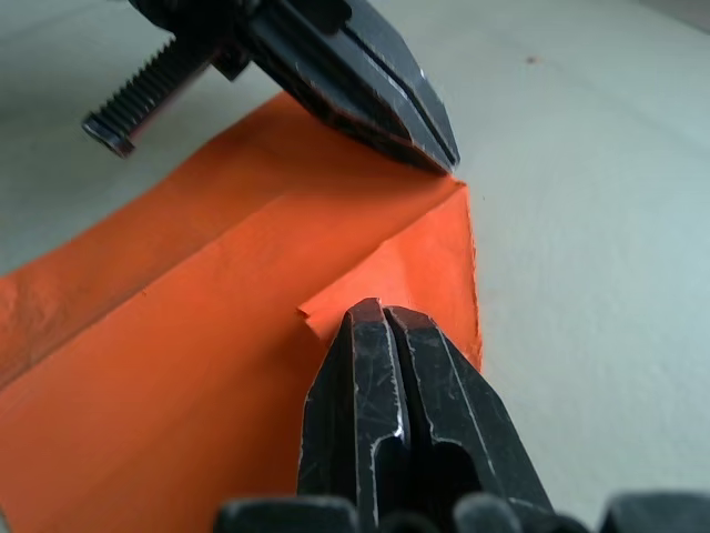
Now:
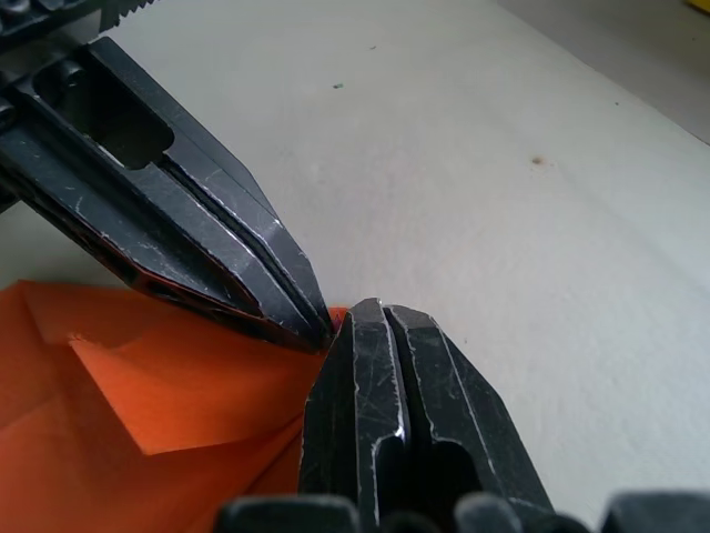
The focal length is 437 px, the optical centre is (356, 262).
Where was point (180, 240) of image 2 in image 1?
moved
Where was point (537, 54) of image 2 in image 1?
out of view
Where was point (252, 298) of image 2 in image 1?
moved
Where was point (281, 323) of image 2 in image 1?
moved
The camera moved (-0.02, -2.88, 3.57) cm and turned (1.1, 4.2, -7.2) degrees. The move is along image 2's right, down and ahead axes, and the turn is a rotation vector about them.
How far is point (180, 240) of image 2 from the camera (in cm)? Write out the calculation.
Same point in image 1: it moved, so can't triangulate
Depth ≈ 8.4 cm
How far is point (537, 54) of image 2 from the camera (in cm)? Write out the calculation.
Same point in image 1: out of view, so can't triangulate
Depth ≈ 15.1 cm
